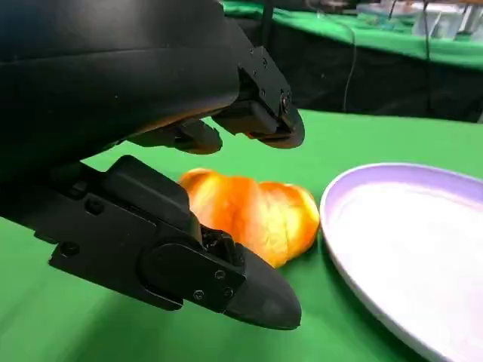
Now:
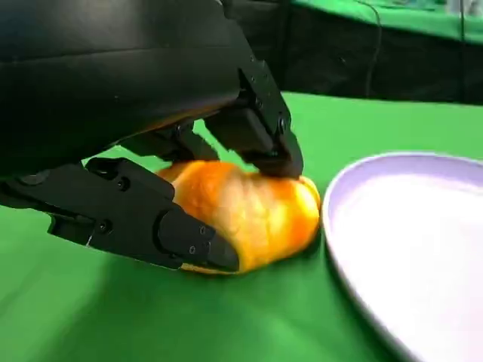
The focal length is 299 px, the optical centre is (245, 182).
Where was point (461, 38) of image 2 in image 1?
[427, 58]
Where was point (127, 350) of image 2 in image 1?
[160, 340]
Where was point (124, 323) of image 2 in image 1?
[153, 318]
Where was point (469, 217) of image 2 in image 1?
[442, 218]
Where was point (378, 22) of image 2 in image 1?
[353, 41]
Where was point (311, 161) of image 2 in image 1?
[303, 171]
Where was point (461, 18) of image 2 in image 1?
[426, 39]
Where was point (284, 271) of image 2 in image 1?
[289, 268]
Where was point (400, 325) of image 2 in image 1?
[392, 309]
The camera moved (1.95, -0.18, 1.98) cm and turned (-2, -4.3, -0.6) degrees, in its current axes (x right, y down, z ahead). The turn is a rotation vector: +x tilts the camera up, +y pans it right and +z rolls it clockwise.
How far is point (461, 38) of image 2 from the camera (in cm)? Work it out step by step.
Match in image 1: (427, 58)
Lens distortion: small
With the camera's turn undone = (427, 58) rotated by (2, 4.3, 0.6) degrees = (464, 41)
Parallax in x = 464 − 461 = 3 px, too small to triangulate
Depth by eye ≈ 67.1 cm
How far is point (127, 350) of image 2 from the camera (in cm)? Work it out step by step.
Match in image 1: (160, 340)
Lens distortion: small
With the camera's turn undone = (160, 340) rotated by (2, 4.3, 0.6) degrees = (184, 323)
Parallax in x = 184 − 127 = 57 px
Pixels from centre = 184 − 245 = -61 px
Depth = (focal length × move right − pixels from centre × move ahead) ÷ parallax = (299 × 1.95 − (-61) × 1.98) ÷ 57 = (583.05 − (-120.78)) ÷ 57 = 703.83 ÷ 57 = 12.3 cm
